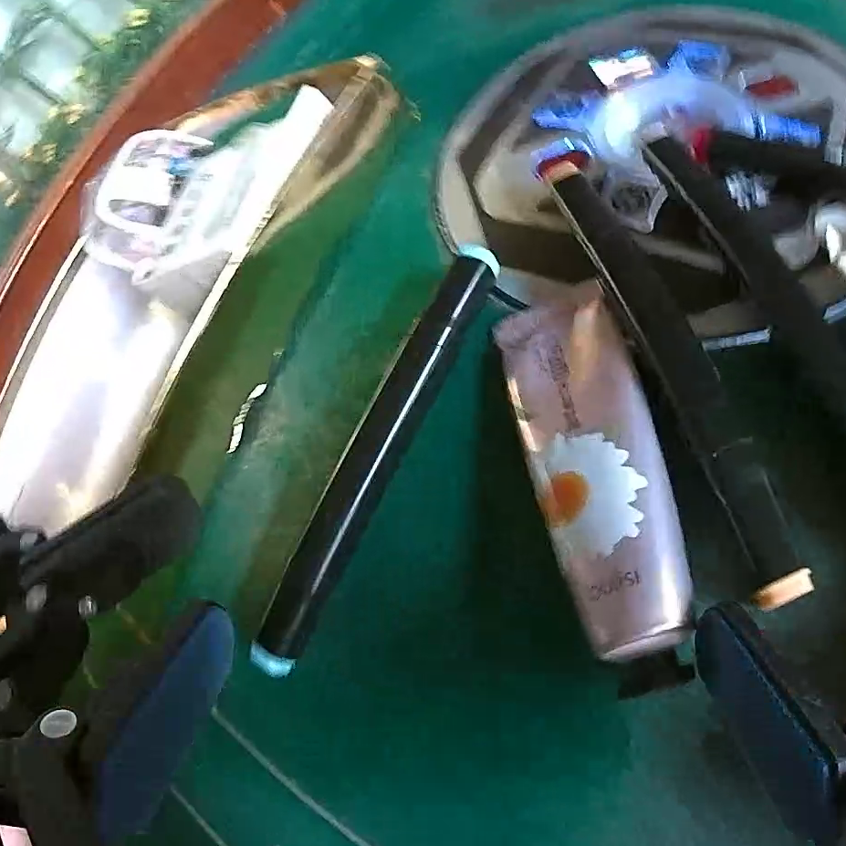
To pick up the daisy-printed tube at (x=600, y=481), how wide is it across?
About 3.1 centimetres.
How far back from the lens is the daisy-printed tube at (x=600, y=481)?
Somewhere near 12.5 centimetres.
